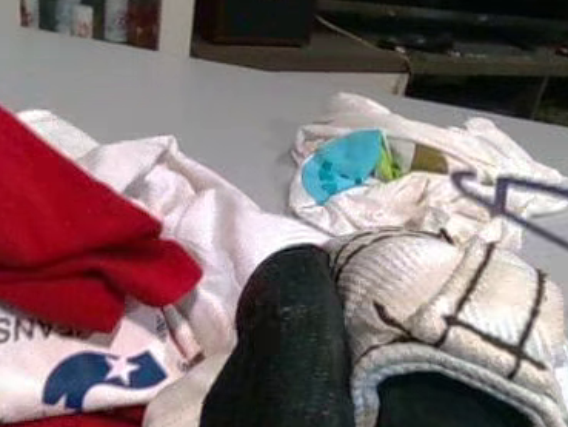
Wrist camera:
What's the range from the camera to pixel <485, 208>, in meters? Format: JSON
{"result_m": 0.495}
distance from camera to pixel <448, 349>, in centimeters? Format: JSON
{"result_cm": 6.4}
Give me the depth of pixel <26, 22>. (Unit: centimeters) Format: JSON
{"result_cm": 116.4}
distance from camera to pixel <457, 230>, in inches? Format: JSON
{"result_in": 18.1}
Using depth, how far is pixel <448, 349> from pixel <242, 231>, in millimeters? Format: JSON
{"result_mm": 251}
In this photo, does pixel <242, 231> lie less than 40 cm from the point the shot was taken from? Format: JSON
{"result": true}
